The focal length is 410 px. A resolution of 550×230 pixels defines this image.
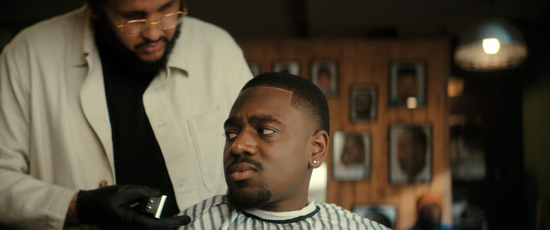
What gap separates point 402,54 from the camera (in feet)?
13.9

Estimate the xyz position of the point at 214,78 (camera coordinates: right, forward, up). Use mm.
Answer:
(-204, 1388, 125)

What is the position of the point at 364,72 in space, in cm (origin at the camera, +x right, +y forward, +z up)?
(93, 426, 44)

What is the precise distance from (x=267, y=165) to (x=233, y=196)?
0.12 m

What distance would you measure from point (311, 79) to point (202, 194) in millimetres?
3040

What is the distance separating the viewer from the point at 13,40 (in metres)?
1.36

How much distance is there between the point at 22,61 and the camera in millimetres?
1267

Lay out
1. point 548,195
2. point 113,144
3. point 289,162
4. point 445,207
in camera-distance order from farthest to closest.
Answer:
1. point 445,207
2. point 548,195
3. point 113,144
4. point 289,162

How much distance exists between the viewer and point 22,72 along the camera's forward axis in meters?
1.26

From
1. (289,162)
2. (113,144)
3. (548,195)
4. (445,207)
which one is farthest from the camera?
(445,207)

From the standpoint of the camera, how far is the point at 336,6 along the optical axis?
357 cm

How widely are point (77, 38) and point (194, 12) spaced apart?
227 cm

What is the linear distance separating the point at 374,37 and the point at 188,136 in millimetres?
3341

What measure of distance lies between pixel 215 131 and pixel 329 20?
9.36ft

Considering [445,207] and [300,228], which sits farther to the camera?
[445,207]

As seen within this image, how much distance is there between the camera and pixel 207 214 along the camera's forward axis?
3.70 feet

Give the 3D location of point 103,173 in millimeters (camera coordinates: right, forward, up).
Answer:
(-522, 1247, -177)

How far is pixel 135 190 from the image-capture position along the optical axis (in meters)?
1.04

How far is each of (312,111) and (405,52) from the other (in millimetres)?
3374

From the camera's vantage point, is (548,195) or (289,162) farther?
(548,195)

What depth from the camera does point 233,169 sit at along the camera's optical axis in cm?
105

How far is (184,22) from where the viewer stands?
1477 millimetres

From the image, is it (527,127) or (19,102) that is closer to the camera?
(19,102)
